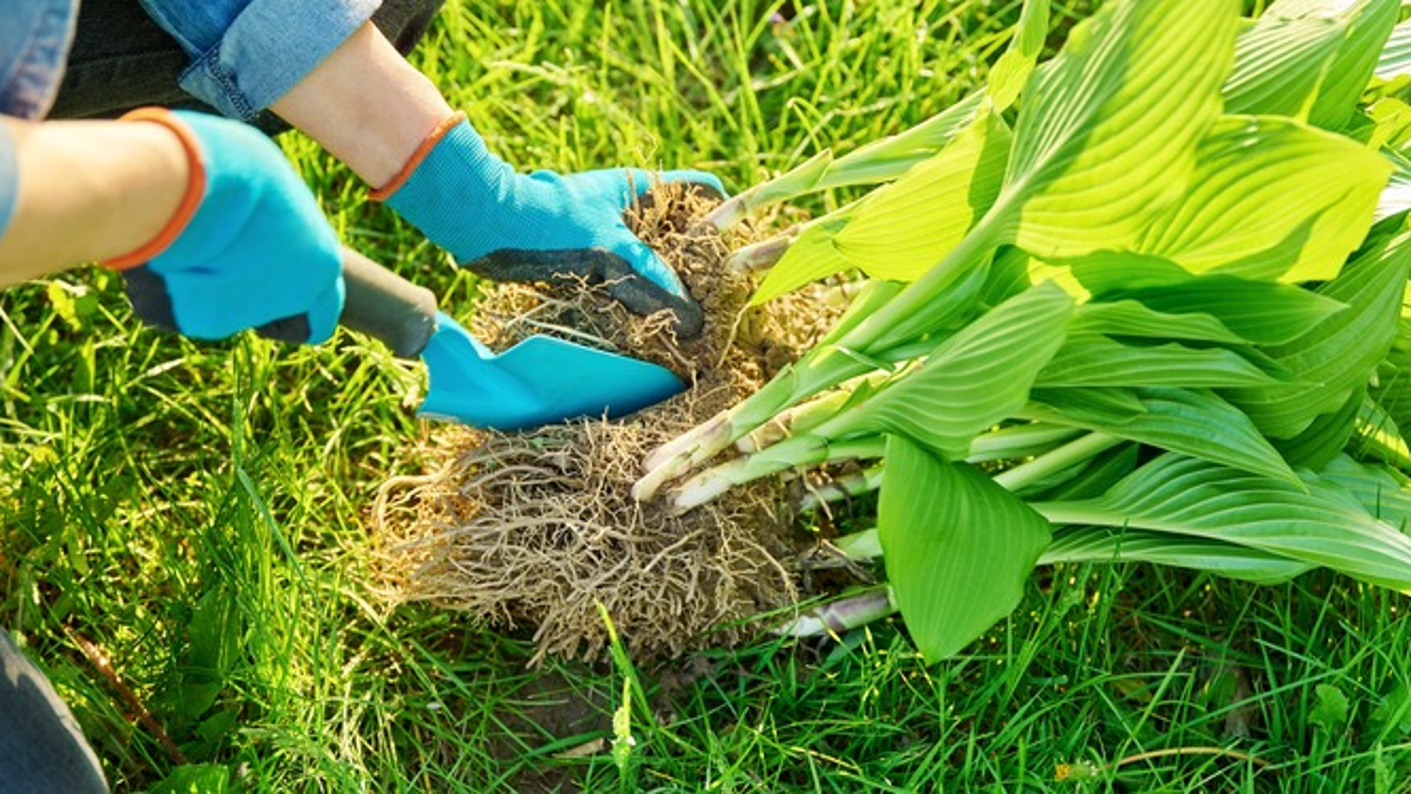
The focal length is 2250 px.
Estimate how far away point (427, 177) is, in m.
1.236
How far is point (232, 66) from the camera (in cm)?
118.1
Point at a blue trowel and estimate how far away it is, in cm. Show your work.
Position in the image: (484, 372)
Opposite edges: (344, 308), (658, 402)
Size in the image = √((658 - 344)² + (402 - 308)²) = 328 px
True size ≈ 18.2 cm
Distance from the camera = focal length · true size / size in the image = 2250 · 18.2 / 328 = 124.8 cm
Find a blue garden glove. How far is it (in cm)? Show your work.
Position in the image: (542, 221)
Opposite edges: (402, 175), (699, 306)
Size in the image = √((699 - 402)² + (306 - 175)²) = 325 px
True size ≈ 18.3 cm
Distance from the camera = focal length · true size / size in the image = 2250 · 18.3 / 325 = 126.7 cm
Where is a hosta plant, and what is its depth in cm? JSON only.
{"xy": [1108, 308], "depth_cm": 110.7}
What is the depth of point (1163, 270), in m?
1.105
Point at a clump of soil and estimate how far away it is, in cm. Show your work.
Position in the image: (582, 474)
Opposite edges: (497, 623), (756, 236)
Size in the image = √((756 - 497)² + (623 - 236)²) = 466 px
True size ≈ 26.0 cm
Distance from the camera = focal length · true size / size in the image = 2250 · 26.0 / 466 = 125.5 cm
